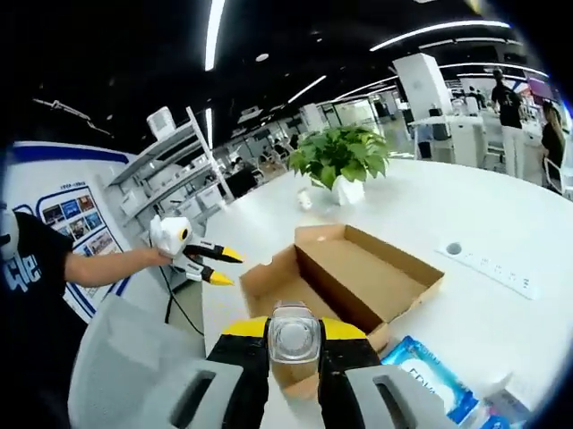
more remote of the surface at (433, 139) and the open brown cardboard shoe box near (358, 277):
The surface at (433, 139).
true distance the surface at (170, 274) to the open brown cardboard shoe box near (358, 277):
114.7in.
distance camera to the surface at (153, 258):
13.2in.
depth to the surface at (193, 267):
12.9in.
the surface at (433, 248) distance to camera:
13.9in.
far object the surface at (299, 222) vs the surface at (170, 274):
The surface at (170, 274).
